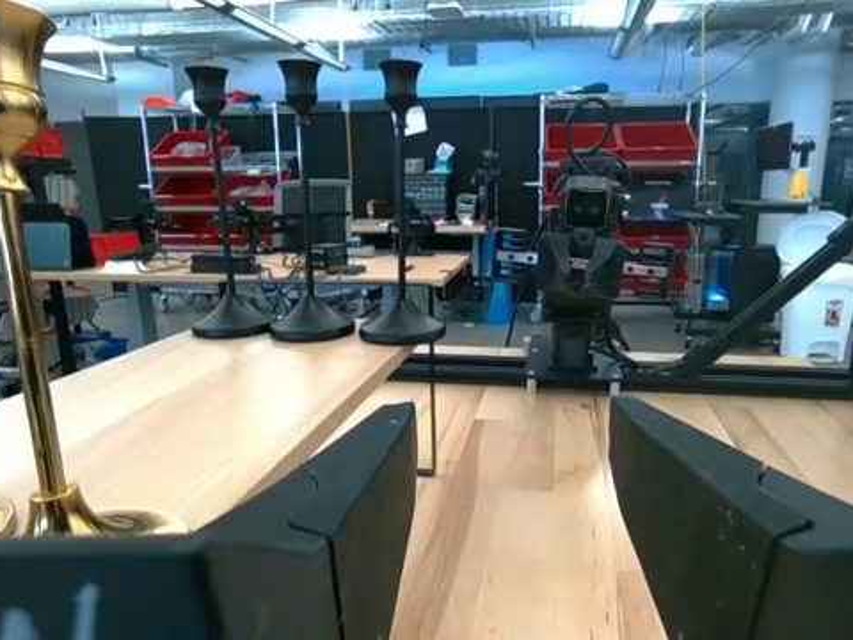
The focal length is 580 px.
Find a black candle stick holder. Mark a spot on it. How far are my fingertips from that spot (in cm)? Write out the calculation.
Where the fingertips would meet: at (518, 426), depth ≈ 11.0 cm
Black candle stick holder: at (402, 326), depth ≈ 43.3 cm
Forward = object depth - fingertip depth = 43.3 - 11.0 = 32.3 cm
Right of the fingertips ≈ -5.7 cm
Down from the fingertips ≈ -1.8 cm
Straight-line distance = √(forward² + right² + down²) = √(32.3² + (-5.7)² + (-1.8)²) = 32.8 cm
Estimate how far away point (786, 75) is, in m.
4.419
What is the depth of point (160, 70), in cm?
496.1
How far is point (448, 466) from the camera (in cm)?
54.4
